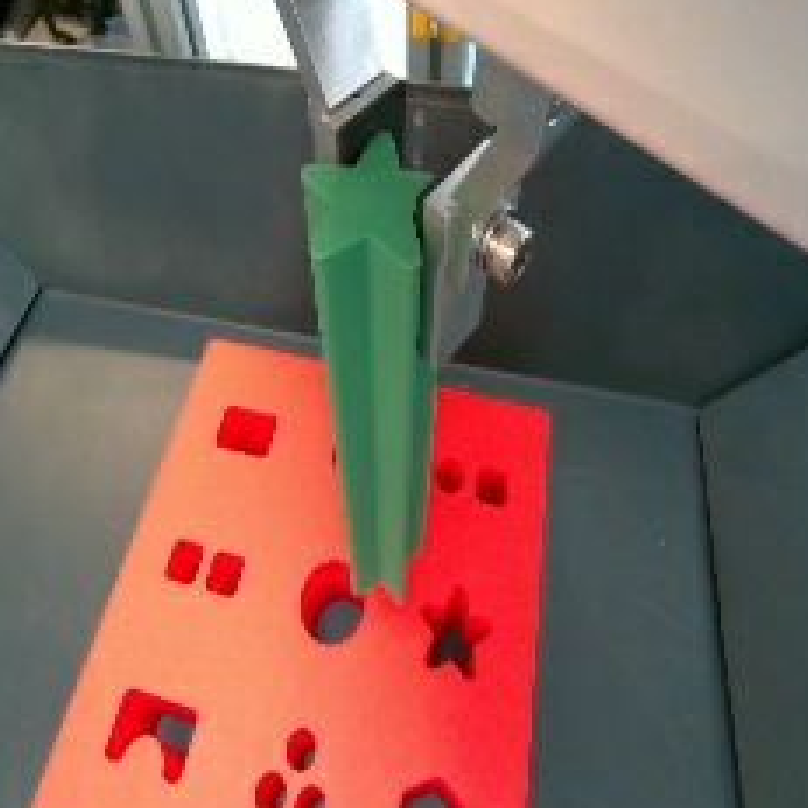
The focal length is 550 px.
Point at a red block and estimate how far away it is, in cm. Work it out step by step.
Pixel: (218, 704)
Opposite edges: (112, 595), (538, 620)
Size in pixels = √((538 - 112)² + (620 - 595)²) = 427 px
Physical size ≈ 23.6 cm
Depth = focal length · physical size / size in pixels = 550 · 23.6 / 427 = 30.4 cm
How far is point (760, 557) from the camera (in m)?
0.32
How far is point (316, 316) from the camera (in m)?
0.43
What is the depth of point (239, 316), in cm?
45.1
